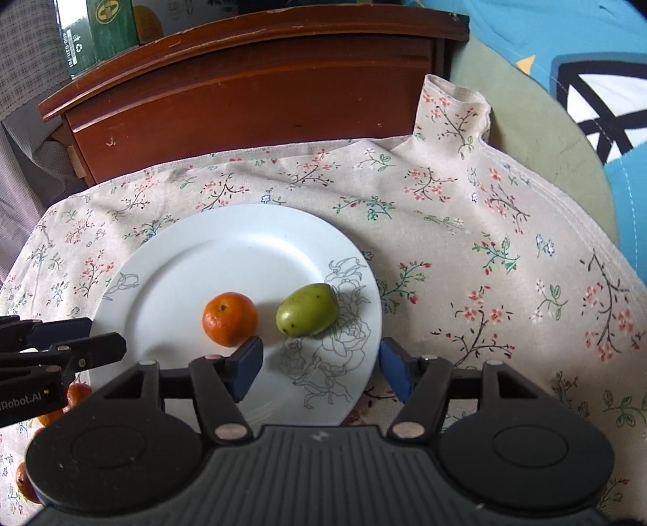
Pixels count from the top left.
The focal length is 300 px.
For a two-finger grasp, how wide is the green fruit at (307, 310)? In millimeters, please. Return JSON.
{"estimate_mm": 36}

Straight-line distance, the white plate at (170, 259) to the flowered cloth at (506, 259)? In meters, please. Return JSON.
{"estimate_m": 0.263}

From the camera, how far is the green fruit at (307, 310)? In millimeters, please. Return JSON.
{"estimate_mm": 160}

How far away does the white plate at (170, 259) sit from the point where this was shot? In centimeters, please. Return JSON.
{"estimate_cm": 21.9}

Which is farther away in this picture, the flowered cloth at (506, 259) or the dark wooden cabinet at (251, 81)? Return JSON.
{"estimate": "dark wooden cabinet"}

